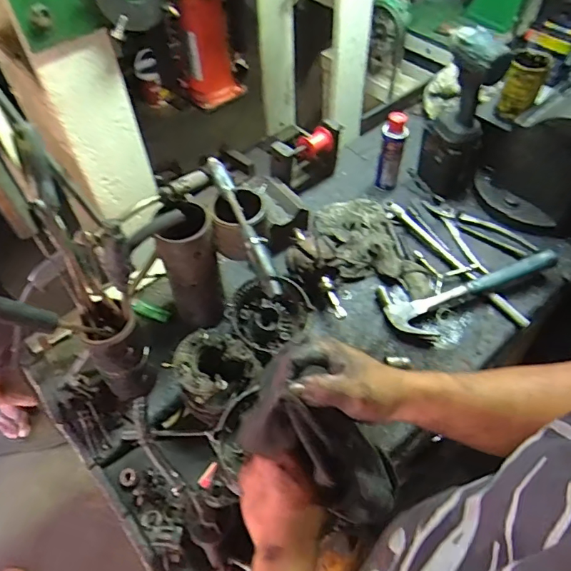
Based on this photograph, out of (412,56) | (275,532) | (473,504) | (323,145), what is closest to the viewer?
(473,504)

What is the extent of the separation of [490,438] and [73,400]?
62.6 centimetres

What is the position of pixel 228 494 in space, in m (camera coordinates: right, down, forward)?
(-0.067, 0.245, 0.560)

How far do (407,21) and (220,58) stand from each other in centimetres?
65.2

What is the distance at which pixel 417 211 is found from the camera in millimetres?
1019

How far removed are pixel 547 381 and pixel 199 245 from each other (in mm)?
474

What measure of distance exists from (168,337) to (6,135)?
420 millimetres

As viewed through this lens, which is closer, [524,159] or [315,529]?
[315,529]

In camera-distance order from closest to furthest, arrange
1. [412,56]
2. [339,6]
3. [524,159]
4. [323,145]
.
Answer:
1. [524,159]
2. [323,145]
3. [339,6]
4. [412,56]

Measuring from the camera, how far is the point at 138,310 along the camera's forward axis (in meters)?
0.89

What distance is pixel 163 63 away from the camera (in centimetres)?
114.8

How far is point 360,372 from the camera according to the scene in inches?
17.14

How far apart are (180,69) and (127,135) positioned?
34.7 cm

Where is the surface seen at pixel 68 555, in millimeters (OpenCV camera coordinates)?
(-645, 802, 1417)

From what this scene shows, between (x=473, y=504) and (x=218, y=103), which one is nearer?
(x=473, y=504)

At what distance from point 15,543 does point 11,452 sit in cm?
29.5

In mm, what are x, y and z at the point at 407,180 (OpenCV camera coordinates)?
(288, -246, 1122)

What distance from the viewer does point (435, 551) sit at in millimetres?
351

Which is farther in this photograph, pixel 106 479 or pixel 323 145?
pixel 323 145

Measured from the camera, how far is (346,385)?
42.0cm

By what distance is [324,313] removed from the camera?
86.5 centimetres

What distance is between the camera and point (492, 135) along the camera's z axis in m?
0.94

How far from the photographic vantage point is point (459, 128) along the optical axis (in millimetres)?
933
